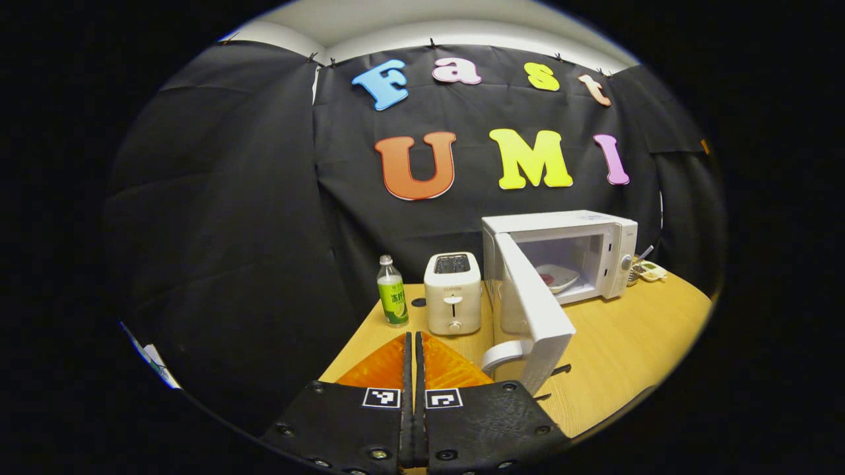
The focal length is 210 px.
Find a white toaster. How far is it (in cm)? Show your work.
Pixel: (453, 293)
Endpoints: (426, 296), (481, 291)
Size in the image = √((481 − 426)² + (296 − 291)²) = 55 px
Actual size ≈ 10.9 cm
Distance = focal length × actual size / size in the image = 210 × 10.9 / 55 = 41.6 cm
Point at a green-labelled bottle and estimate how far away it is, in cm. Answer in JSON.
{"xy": [392, 293], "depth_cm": 44.6}
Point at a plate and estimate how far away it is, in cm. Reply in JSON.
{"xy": [556, 278], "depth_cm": 49.2}
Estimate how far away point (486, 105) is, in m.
0.665
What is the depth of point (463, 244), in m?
0.744
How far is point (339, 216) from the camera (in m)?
0.741
